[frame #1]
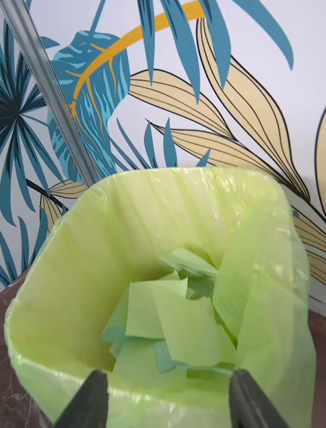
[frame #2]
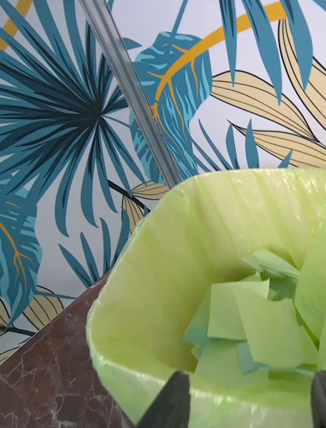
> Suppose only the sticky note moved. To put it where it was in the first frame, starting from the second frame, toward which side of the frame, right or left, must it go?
Left.
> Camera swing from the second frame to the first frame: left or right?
Right.
